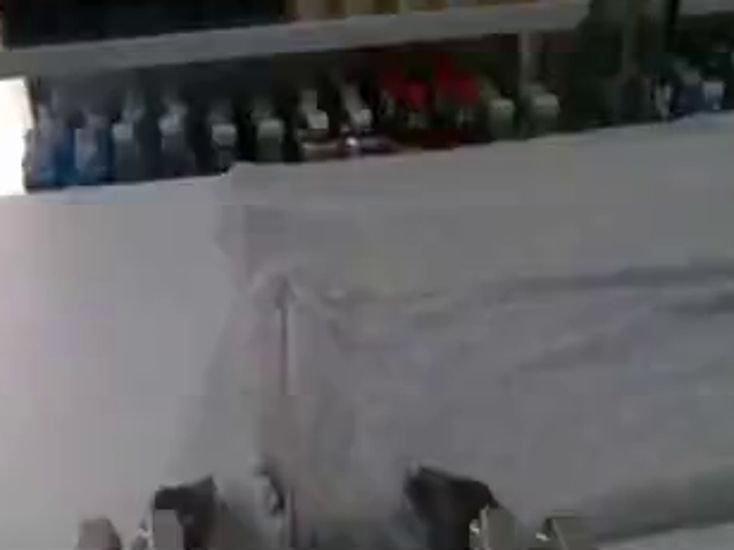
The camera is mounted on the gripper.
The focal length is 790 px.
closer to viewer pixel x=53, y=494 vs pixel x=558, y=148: pixel x=53, y=494
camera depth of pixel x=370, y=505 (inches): 9
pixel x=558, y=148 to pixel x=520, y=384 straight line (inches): 9
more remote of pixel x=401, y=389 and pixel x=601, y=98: pixel x=601, y=98
